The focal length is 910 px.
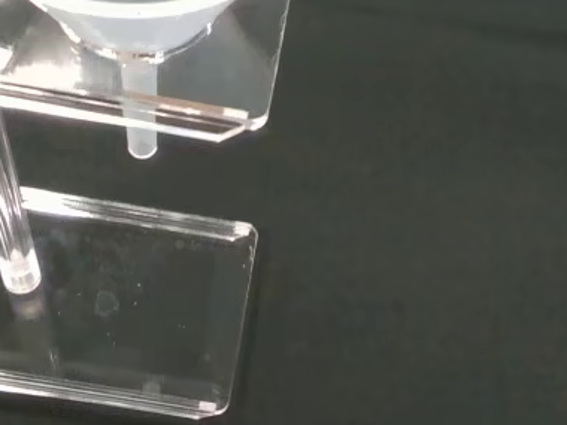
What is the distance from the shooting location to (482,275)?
0.439m

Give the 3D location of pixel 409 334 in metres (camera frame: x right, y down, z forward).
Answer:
(0.058, 0.056, 0.417)

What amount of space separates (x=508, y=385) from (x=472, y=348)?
0.022m

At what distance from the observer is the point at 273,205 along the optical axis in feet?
1.474

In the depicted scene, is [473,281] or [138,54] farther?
[473,281]

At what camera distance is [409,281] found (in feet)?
1.420

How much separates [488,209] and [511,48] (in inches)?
4.63

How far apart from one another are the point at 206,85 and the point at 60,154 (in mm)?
226

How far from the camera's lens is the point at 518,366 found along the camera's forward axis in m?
0.414

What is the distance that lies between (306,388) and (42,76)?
0.204m

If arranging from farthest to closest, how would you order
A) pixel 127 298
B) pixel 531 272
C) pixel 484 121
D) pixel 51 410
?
1. pixel 484 121
2. pixel 531 272
3. pixel 127 298
4. pixel 51 410

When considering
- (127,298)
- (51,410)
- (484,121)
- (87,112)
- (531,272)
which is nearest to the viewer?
(87,112)

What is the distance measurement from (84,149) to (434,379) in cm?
20.4

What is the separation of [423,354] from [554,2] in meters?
0.258

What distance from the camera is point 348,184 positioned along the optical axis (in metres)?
0.461

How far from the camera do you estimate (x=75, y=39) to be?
24.9 centimetres

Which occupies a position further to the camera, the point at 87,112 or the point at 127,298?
the point at 127,298

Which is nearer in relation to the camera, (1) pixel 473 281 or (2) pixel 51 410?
(2) pixel 51 410

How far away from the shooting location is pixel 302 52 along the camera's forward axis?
1.669 ft

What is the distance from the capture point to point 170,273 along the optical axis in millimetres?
421

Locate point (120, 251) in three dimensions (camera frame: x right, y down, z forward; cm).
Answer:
(-7.6, 1.8, 42.5)

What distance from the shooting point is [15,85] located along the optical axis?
0.244 metres

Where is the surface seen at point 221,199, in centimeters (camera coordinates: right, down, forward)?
(-3.1, -0.7, 44.8)
